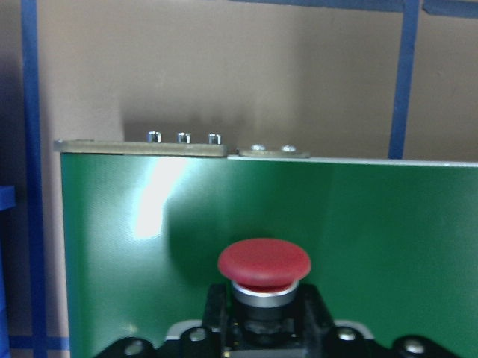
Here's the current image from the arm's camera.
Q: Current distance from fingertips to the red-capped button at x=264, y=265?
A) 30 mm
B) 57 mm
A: A)
